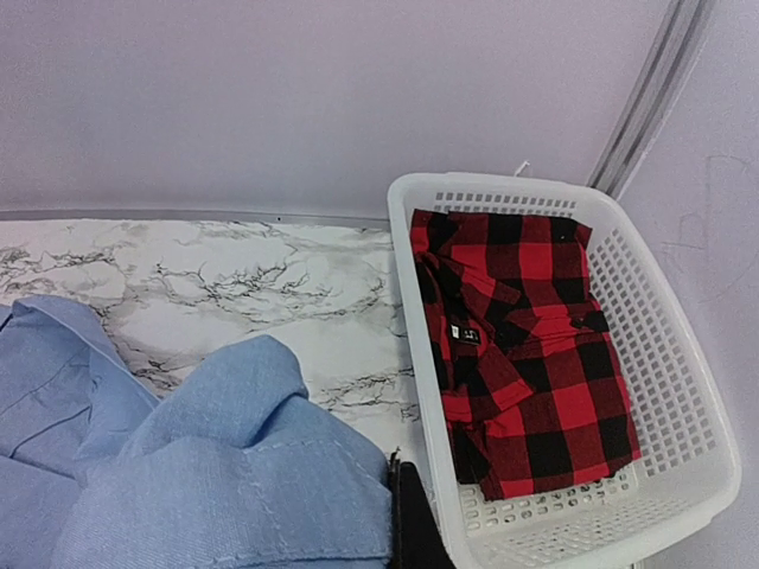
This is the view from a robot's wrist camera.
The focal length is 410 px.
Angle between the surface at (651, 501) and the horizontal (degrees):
74
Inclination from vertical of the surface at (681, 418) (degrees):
15
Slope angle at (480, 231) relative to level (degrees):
60
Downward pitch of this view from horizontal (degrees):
52
